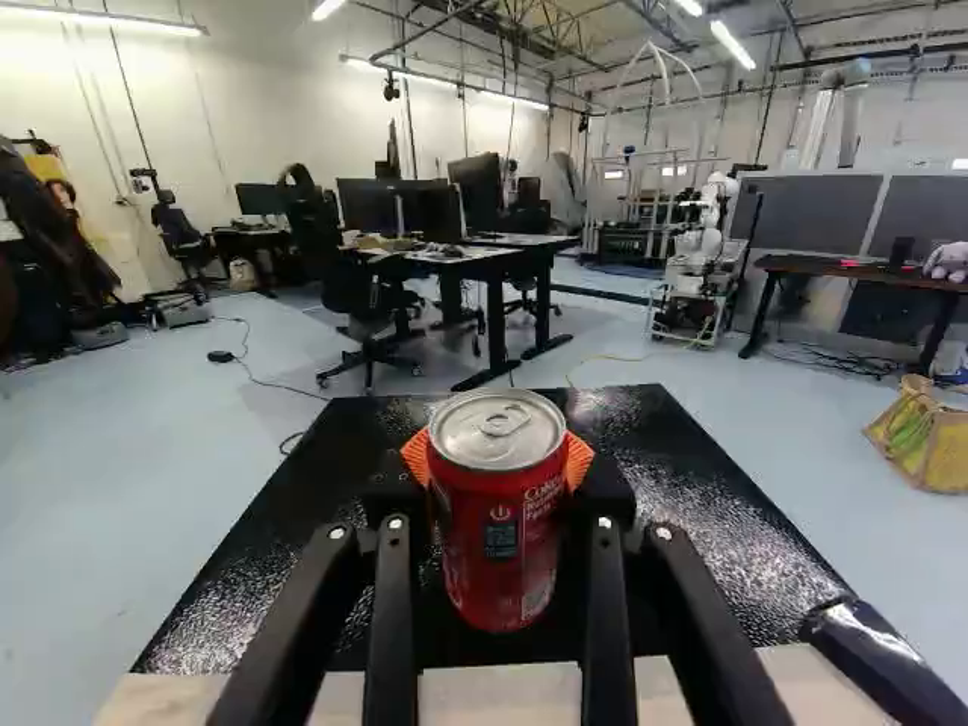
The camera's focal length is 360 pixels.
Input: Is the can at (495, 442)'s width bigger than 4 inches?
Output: nope
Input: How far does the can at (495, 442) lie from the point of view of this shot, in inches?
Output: 5.5 inches
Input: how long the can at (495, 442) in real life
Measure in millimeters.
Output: 116 millimeters
